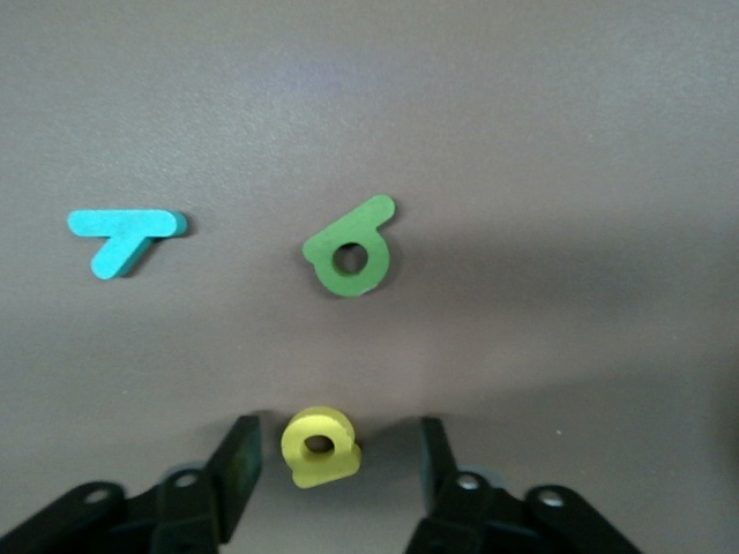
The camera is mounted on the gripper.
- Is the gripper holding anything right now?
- No, its jaws are open on either side of the yellow piece without gripping it.
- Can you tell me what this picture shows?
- Three colourful toy letter or number shapes, in blue, green and yellow, lie on a plain grey surface, with the black jaws of a gripper reaching in from the bottom.
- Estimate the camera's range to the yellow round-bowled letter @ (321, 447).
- 6.3 in.
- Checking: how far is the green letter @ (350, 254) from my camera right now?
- 5.9 in.
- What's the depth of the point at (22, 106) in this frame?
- 5.7 in.
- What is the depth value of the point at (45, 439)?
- 6.4 in.
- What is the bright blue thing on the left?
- It looks like a toy letter, made of a straight bar with a short slanted stem.
